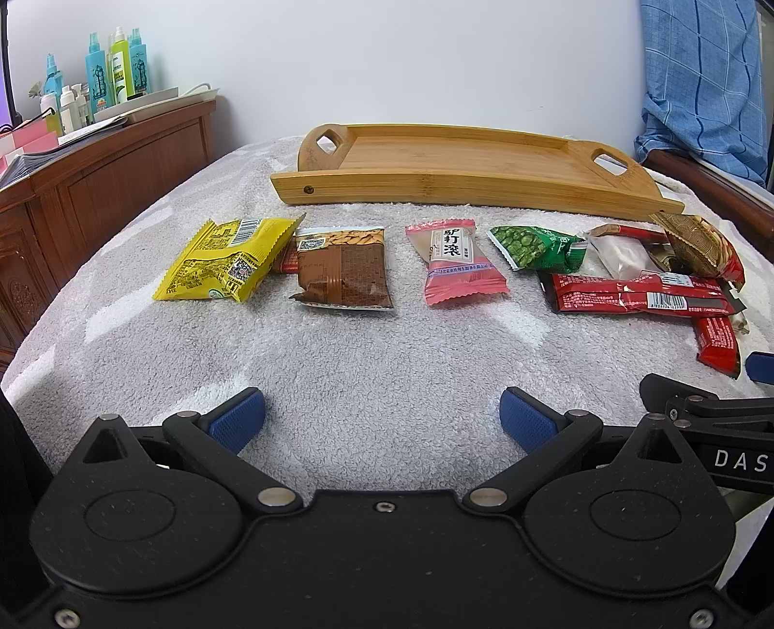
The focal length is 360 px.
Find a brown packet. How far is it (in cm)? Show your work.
Location: (342, 271)
Endpoints: (298, 268), (385, 268)
Span in the image = 385 - 298 = 87 px
Real span ≈ 4.7 cm
Depth = focal length × real span / span in the image = 360 × 4.7 / 87 = 19.4 cm
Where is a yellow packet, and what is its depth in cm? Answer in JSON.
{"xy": [227, 258], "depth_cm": 19.3}
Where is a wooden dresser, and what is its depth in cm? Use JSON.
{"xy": [157, 149], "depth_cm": 44.4}
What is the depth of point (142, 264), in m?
0.245
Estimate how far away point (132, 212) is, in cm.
40.9
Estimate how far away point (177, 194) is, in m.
0.390
